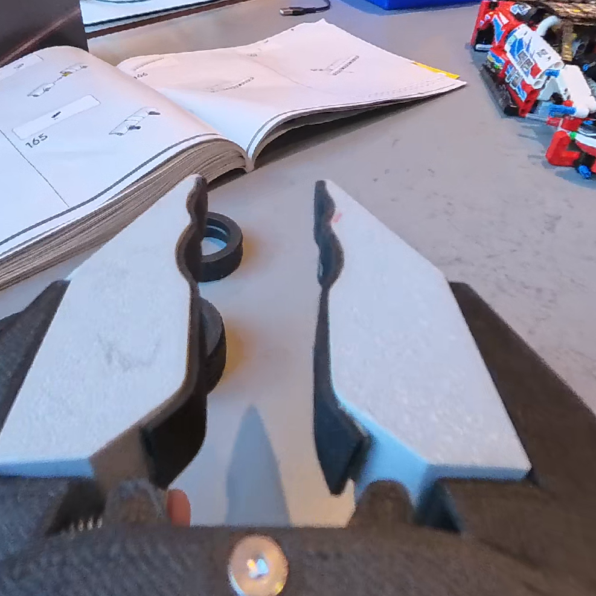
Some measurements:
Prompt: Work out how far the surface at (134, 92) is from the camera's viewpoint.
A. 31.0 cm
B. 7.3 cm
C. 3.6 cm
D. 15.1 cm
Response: A

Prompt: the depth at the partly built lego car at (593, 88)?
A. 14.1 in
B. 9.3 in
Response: A

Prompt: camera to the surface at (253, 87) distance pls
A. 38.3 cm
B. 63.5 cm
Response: A

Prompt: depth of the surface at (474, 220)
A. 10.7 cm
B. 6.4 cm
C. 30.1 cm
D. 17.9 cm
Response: C

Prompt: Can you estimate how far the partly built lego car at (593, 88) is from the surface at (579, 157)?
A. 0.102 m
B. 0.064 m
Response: B

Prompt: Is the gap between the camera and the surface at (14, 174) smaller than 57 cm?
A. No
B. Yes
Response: B

